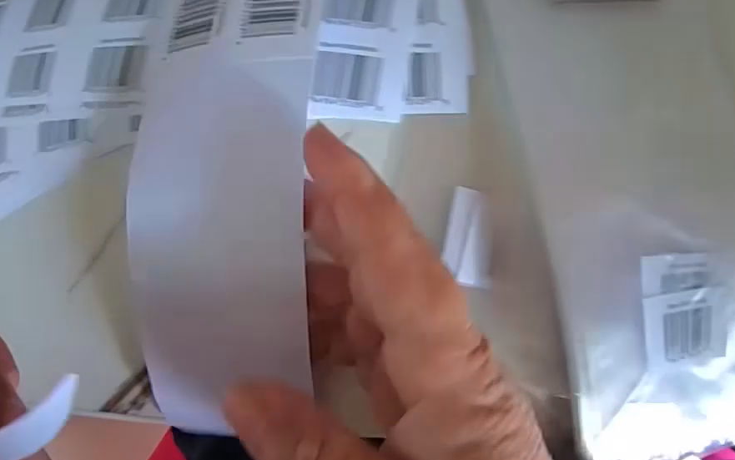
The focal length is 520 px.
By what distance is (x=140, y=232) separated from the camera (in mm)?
158

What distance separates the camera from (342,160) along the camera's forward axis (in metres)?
0.131

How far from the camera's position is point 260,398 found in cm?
11.7

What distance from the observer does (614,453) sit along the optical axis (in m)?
0.162

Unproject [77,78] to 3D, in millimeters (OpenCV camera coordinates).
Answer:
(-117, -66, 179)

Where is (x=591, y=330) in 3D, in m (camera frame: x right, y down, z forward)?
(0.078, 0.033, 0.165)

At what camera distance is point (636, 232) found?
17.0cm

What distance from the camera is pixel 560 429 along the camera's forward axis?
18.1cm

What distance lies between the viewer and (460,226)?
18.2cm

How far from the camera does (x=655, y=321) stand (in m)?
0.165

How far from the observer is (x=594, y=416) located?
0.527 feet

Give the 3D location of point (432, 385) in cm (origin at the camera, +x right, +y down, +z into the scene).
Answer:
(1.4, 3.4, 10.7)
